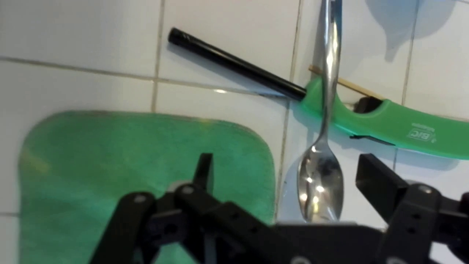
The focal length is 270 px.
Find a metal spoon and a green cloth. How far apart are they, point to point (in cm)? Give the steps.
Metal spoon: at (320, 179), depth ≈ 22.6 cm
Green cloth: at (128, 157), depth ≈ 20.9 cm
Difference in the image plane ≈ 15.7 cm
Depth difference = 22.6 − 20.9 = 1.7 cm
Distance = √(difference in the image plane² + depth difference²) = √(15.7² + 1.7²) = 15.8 cm
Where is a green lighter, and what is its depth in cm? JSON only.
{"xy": [395, 124], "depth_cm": 22.9}
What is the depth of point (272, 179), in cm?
23.2
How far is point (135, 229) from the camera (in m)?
0.091
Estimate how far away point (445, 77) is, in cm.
25.9
